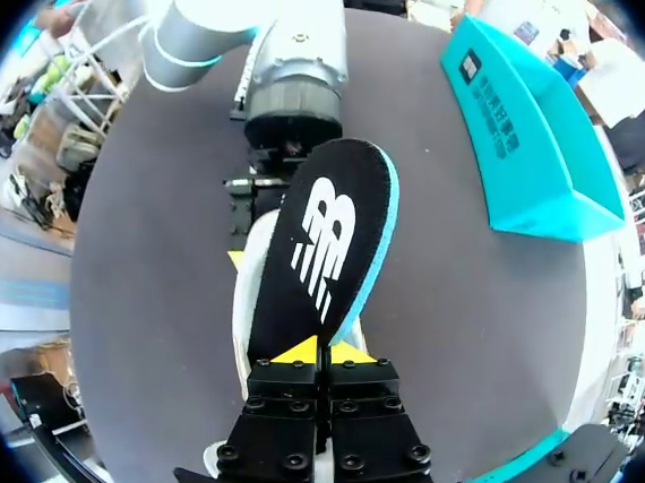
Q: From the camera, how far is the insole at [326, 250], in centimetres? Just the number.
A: 10.6
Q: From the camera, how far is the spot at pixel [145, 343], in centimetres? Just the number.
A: 21.4
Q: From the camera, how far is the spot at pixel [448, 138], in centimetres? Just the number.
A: 29.2
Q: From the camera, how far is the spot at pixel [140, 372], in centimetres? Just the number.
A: 20.3
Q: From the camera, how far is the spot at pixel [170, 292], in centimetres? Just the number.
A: 23.0
